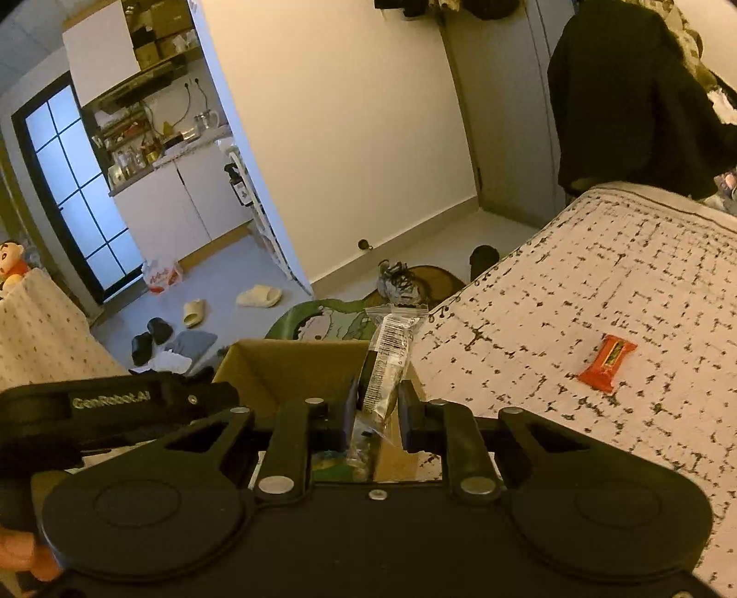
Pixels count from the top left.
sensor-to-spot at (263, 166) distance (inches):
40.5
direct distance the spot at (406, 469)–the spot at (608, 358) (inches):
7.5
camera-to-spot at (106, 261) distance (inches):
82.9
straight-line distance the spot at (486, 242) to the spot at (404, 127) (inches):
22.0
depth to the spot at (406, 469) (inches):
8.2
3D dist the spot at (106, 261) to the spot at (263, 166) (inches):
82.9
